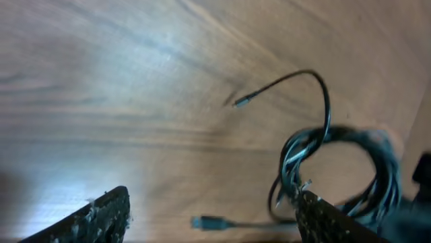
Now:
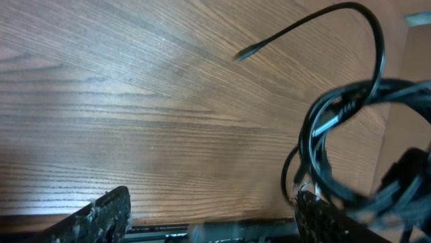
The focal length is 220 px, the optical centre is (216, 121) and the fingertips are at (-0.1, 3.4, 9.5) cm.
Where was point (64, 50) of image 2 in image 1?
[62, 71]
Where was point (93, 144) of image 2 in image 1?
[92, 166]
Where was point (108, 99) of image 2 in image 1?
[107, 121]
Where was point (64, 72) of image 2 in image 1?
[61, 92]
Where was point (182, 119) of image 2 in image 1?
[184, 141]
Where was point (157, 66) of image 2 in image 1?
[160, 86]
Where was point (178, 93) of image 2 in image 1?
[180, 115]
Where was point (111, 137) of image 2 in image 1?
[110, 159]
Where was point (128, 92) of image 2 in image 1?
[128, 114]
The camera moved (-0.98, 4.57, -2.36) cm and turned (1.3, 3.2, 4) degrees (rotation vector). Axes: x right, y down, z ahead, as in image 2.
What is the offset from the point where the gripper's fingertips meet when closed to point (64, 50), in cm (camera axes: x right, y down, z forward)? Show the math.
Same point in image 1: (62, 71)
Lens distortion: small
With the camera's turn undone = (62, 71) rotated by (-1.3, -3.2, -4) degrees = (41, 86)
Disparity in y = 86 − 50 = 36 px
Pixels from centre = 86 − 121 = -35 px
Depth = (focal length × move down − pixels from centre × move ahead) ÷ disparity = (220 × 4.57 − (-35) × (-2.36)) ÷ 36 = (1005.4 − 82.6) ÷ 36 = 922.8 ÷ 36 = 25.6 cm
Right of the camera ≈ -17.9 cm
Down from the camera ≈ -8.3 cm
Offset = (right, down, depth) − fingertips = (-17.9, -8.3, 25.6) − (-0.1, 3.4, 9.5) = (-17.8, -11.7, 16.1) cm
If I closed now, would that point be between the fingertips? no
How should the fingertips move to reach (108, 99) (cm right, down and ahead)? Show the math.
Same point in image 1: (107, 121)
Lens distortion: small
With the camera's turn undone = (107, 121) rotated by (-1.3, -3.2, -4) degrees = (92, 134)
Disparity in y = 134 − 99 = 35 px
Pixels from centre = 134 − 121 = 13 px
Depth = (focal length × move down − pixels from centre × move ahead) ÷ disparity = (220 × 4.57 − 13 × (-2.36)) ÷ 35 = (1005.4 − (-30.68)) ÷ 35 = 1036.08 ÷ 35 = 29.6 cm
Right of the camera = (x − centre x) × depth ÷ focal length = (108 − 216) × 29.6 ÷ 220 = -14.5 cm
Down from the camera = (y − centre y) × depth ÷ focal length = (99 − 121) × 29.6 ÷ 220 = -3.0 cm
Offset = (right, down, depth) − fingertips = (-14.5, -3.0, 29.6) − (-0.1, 3.4, 9.5) = (-14.4, -6.4, 20.1) cm
If I closed now, would that point be between the fingertips? no
